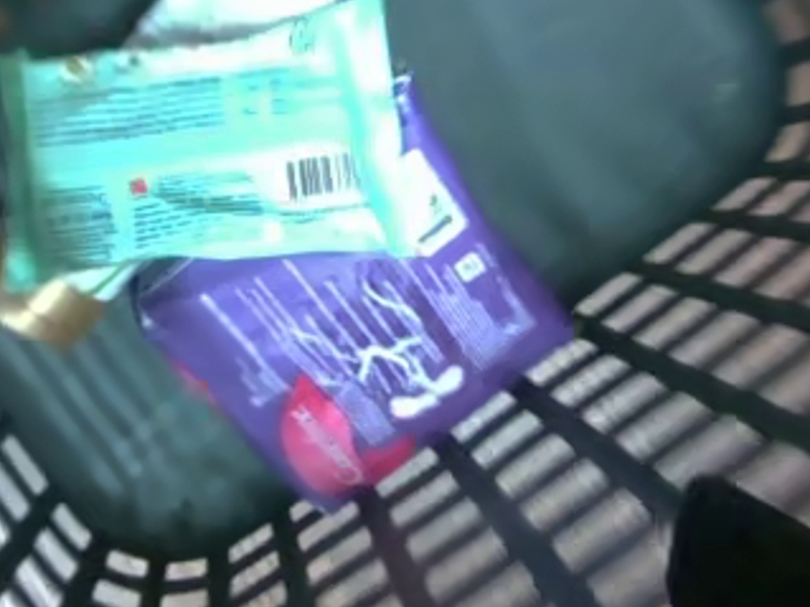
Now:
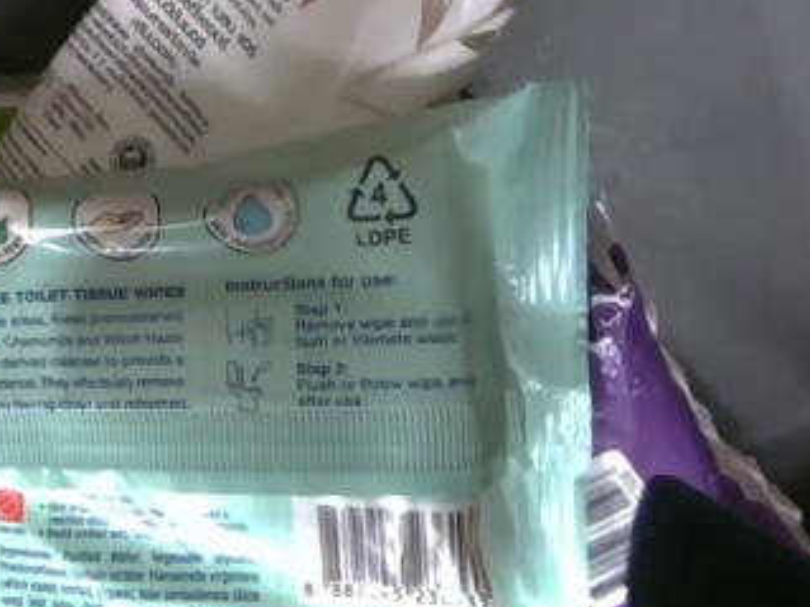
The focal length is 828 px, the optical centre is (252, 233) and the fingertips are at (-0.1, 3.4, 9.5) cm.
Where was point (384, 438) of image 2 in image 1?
[311, 125]
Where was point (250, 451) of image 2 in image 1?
[253, 139]
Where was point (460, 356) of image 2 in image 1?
[339, 90]
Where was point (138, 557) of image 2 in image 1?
[203, 199]
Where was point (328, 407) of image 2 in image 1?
[286, 115]
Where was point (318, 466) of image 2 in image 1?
[284, 142]
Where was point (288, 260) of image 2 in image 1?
[263, 63]
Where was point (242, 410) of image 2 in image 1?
[249, 121]
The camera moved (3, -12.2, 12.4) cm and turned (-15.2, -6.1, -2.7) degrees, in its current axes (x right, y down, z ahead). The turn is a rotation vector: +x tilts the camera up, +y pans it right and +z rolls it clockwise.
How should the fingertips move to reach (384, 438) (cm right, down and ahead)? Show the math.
In image 1: (311, 125)
Lens distortion: small
Without the rotation = (311, 125) rotated by (15.2, 6.1, 2.7) degrees = (420, -110)
Disparity in y = -110 − 438 = -548 px
Pixels from centre = -110 − 233 = -343 px
Depth = (focal length × move down − pixels from centre × move ahead) / disparity = (828 × (-12.2) − (-343) × 12.4) / (-548) = (-10101.6 − (-4253.2)) / (-548) = -5848.4 / (-548) = 10.7 cm
Right of the camera = (x − centre x) × depth / focal length = (384 − 252) × 10.7 / 828 = 1.7 cm
Down from the camera = (y − centre y) × depth / focal length = (438 − 233) × 10.7 / 828 = 2.6 cm
From the fingertips = (right, down, depth) − fingertips = (1.7, 2.6, 10.7) − (-0.1, 3.4, 9.5) = (1.8, -0.8, 1.2) cm
Between the fingers? maybe
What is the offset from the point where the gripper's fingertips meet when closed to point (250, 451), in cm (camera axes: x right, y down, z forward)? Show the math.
In image 1: (253, 139)
Lens distortion: small
Without the rotation = (253, 139) rotated by (15.2, 6.1, 2.7) degrees = (355, -95)
Disparity in y = -95 − 451 = -546 px
Pixels from centre = -95 − 233 = -328 px
Depth = (focal length × move down − pixels from centre × move ahead) / disparity = (828 × (-12.2) − (-328) × 12.4) / (-546) = (-10101.6 − (-4067.2)) / (-546) = -6034.4 / (-546) = 11.1 cm
Right of the camera = (x − centre x) × depth / focal length = (250 − 252) × 11.1 / 828 = 0.0 cm
Down from the camera = (y − centre y) × depth / focal length = (451 − 233) × 11.1 / 828 = 2.9 cm
From the fingertips = (right, down, depth) − fingertips = (0.0, 2.9, 11.1) − (-0.1, 3.4, 9.5) = (0.1, -0.5, 1.6) cm
Between the fingers? no
